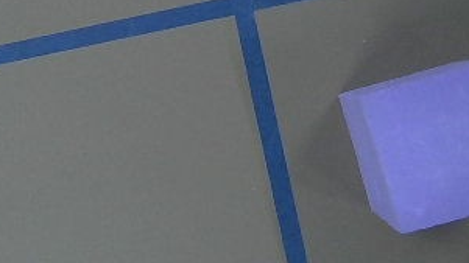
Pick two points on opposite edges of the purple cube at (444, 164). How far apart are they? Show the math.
Physical size: about 6.3 cm
Edge pixels: (419, 71), (460, 220)
Size in pixels = sqrt((460 - 419)^2 + (220 - 71)^2) = 155 px
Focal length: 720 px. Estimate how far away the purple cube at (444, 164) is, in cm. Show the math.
Distance = focal length * physical size / size in pixels = 720 * 6.3 / 155 = 29.3 cm
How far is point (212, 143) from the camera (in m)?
0.370
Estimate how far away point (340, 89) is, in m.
0.365
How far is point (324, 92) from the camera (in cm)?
36.6
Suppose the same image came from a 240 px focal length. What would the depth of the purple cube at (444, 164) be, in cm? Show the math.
Distance = focal length * physical size / size in pixels = 240 * 6.3 / 155 = 9.8 cm
